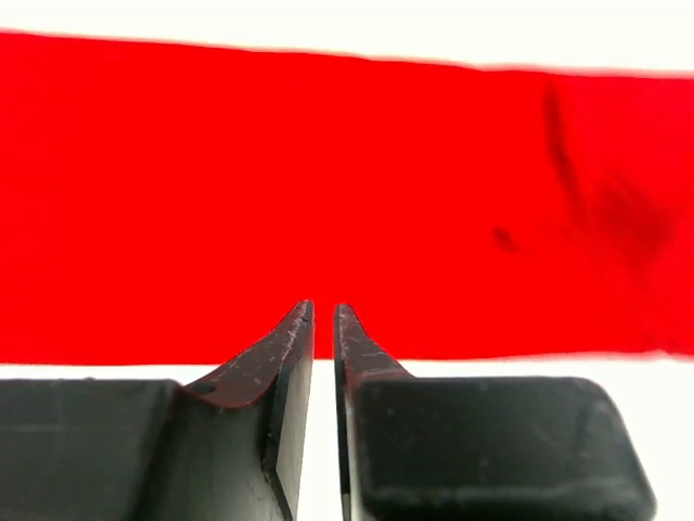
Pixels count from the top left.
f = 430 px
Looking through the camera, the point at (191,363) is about 29.3 cm away.
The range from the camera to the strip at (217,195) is 29.5 cm.
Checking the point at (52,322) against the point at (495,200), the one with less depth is the point at (52,322).
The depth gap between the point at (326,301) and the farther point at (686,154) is 5.1 cm.
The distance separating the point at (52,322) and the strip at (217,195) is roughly 13.8 cm.
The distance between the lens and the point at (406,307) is 31.6 cm.
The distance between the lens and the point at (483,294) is 32.6 cm.
